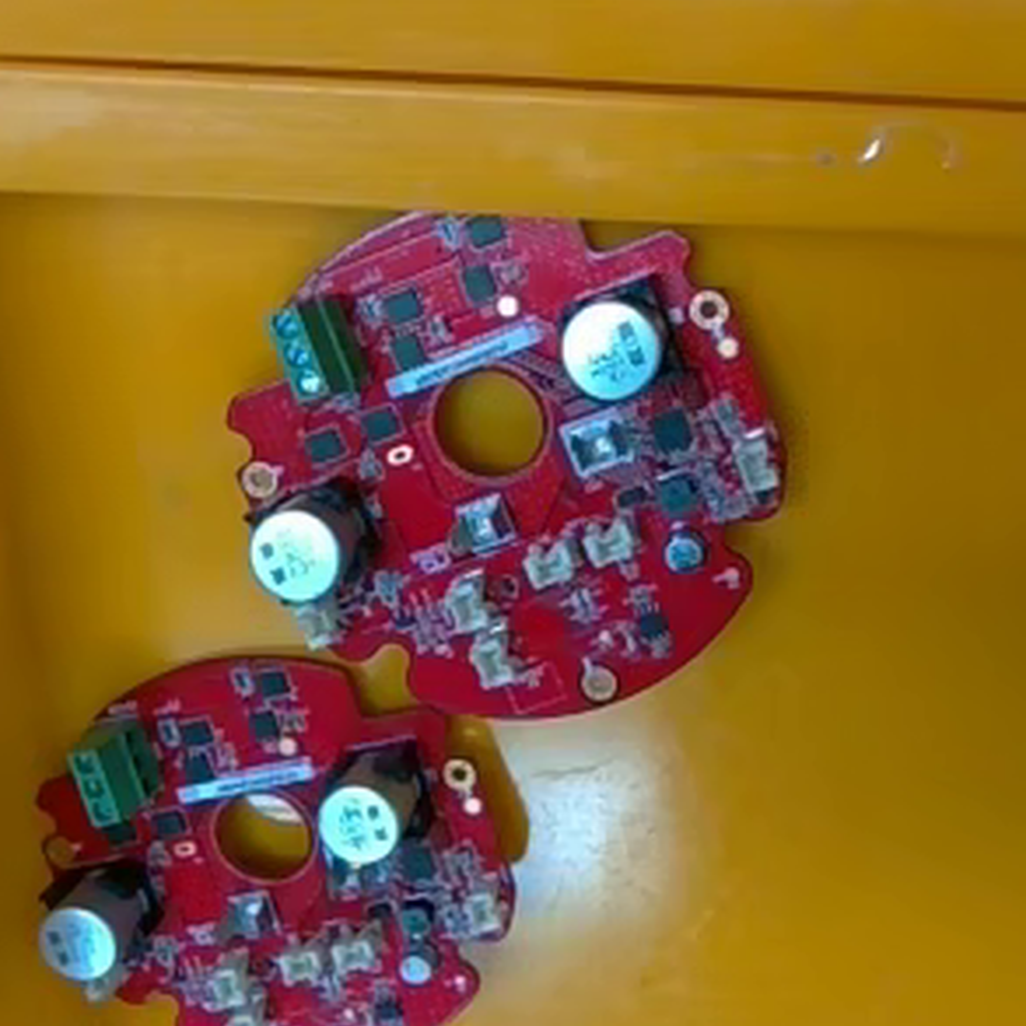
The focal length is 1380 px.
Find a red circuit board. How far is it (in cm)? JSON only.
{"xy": [316, 964], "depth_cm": 27.4}
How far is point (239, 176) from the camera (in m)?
0.16
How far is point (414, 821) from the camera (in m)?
0.26
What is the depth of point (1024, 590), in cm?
25.5
